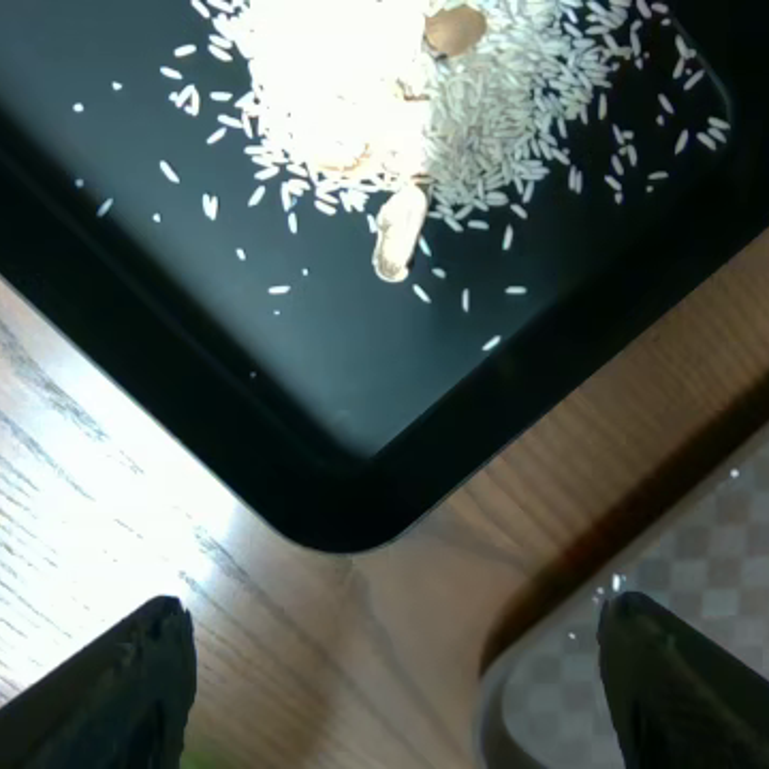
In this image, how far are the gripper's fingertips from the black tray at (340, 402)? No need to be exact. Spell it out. Thirteen centimetres
